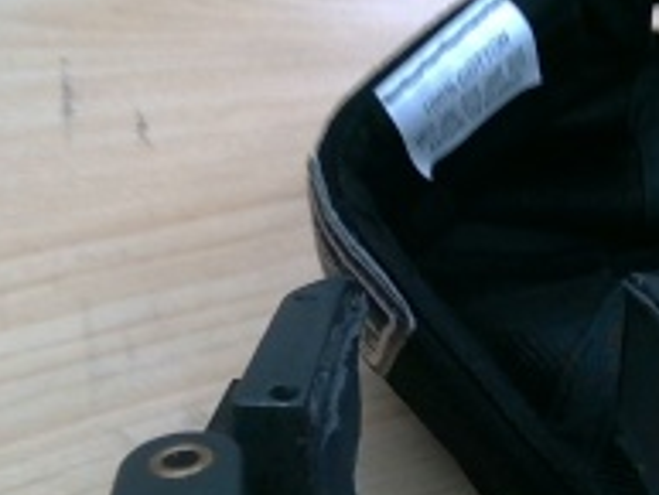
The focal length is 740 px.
<question>distance from camera to the white label at (459, 76) (inches)? A rough figure will do. Answer in JSON.</question>
<answer>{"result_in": 5}</answer>
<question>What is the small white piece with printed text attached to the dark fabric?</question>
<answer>It is a fabric care label.</answer>
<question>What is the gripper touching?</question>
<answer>The edge of a dark fabric item</answer>
<question>Which is nearer to the camera, would you say: pixel (589, 203) or pixel (288, 486)? Answer in JSON.</question>
<answer>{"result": "pixel (288, 486)"}</answer>
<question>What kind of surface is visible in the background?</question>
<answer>It is a light-coloured surface with a wood grain.</answer>
<question>Work out how far pixel (302, 476) is from the camera's viewpoint. Give it in inches. A rough figure will do. Answer in JSON.</question>
<answer>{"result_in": 3}</answer>
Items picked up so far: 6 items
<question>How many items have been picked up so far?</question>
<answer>So far, 6 items have been picked up.</answer>
